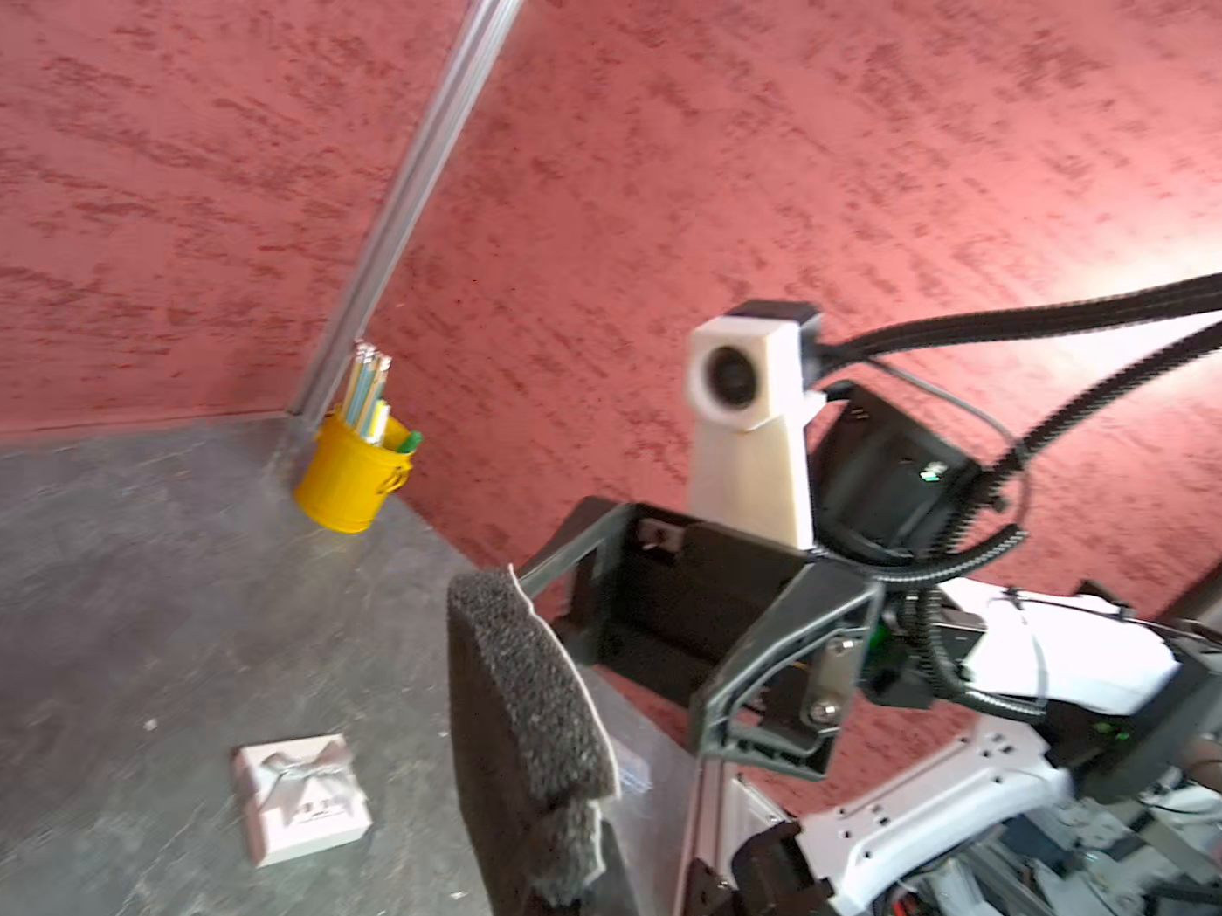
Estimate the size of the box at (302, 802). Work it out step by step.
Actual size ≈ 7.6 cm
Edge pixels: (287, 741), (315, 852)
Size in the image = √((315 - 287)² + (852 - 741)²) = 114 px
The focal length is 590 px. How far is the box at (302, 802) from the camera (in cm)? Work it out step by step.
Depth = focal length · actual size / size in the image = 590 · 7.6 / 114 = 39.3 cm
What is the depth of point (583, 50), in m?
0.695
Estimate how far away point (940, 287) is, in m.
0.644
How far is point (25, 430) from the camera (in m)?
0.548
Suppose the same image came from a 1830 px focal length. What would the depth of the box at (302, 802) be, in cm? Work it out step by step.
Depth = focal length · actual size / size in the image = 1830 · 7.6 / 114 = 122.0 cm
